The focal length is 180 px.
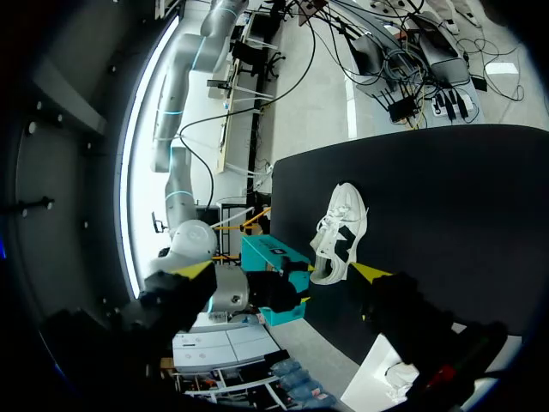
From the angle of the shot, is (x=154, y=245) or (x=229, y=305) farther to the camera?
(x=154, y=245)

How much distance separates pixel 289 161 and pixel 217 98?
10.292 feet

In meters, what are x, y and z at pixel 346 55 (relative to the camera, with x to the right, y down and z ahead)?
(0.669, -1.453, 1.256)

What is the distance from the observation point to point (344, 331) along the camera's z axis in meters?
0.456

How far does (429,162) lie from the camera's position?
276mm

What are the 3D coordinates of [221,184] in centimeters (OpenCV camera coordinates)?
(-105.3, -31.2, 322.0)

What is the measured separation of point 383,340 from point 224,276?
0.330 meters

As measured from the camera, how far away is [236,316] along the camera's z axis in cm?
309.2

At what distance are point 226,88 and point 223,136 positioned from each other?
3.183 feet

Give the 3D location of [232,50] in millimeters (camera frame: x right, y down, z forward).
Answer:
(-772, -2508, 2127)

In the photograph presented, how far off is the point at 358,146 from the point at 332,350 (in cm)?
204.0

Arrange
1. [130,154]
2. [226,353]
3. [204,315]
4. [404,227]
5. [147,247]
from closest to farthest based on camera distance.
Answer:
[404,227] < [226,353] < [130,154] < [147,247] < [204,315]

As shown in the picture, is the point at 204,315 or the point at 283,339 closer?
the point at 283,339

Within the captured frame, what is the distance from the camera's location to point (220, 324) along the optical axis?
274.0 cm

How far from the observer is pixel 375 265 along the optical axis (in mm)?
399

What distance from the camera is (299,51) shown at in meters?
2.036

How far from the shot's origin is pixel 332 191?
22.18 inches

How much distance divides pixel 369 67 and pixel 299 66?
5.670 ft

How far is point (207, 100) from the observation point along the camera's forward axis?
292.7cm

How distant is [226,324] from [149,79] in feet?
16.415

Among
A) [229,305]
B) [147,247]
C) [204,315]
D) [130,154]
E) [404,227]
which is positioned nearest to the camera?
[229,305]

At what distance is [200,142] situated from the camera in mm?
2949

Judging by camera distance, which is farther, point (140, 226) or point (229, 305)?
point (140, 226)
